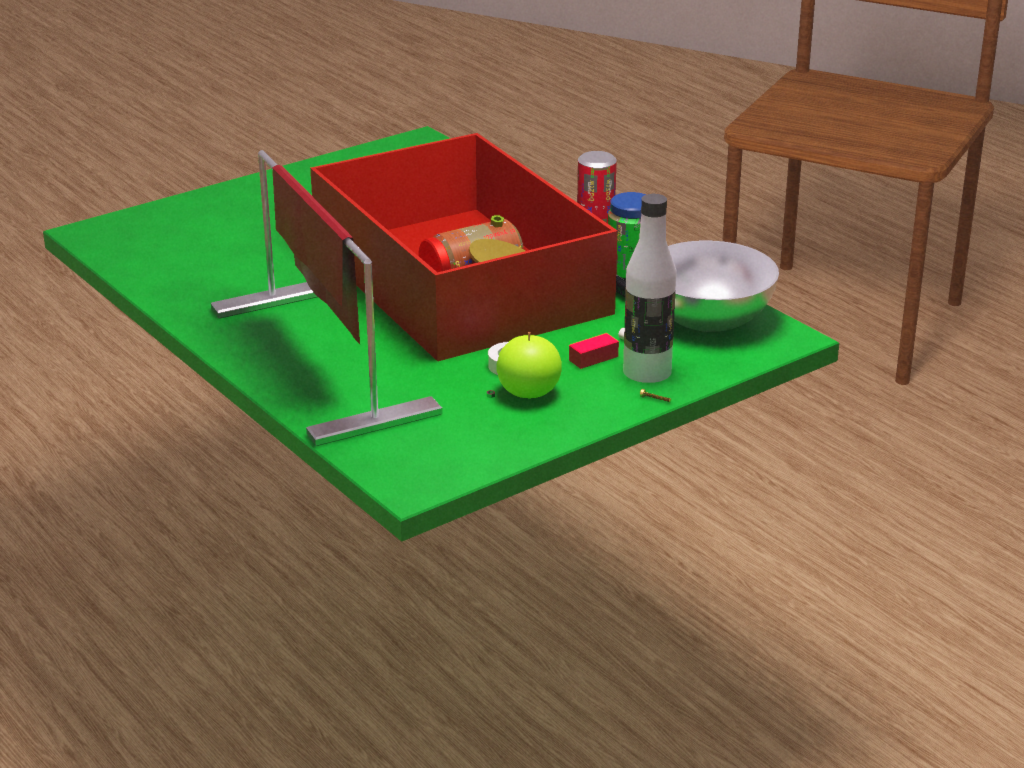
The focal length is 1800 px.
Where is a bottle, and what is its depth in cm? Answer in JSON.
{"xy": [650, 298], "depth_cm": 214.0}
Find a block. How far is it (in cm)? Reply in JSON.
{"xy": [593, 350], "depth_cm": 222.4}
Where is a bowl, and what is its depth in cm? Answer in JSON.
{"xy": [720, 281], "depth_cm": 238.4}
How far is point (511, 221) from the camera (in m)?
2.542
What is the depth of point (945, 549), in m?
3.066
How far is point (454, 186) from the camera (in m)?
2.597
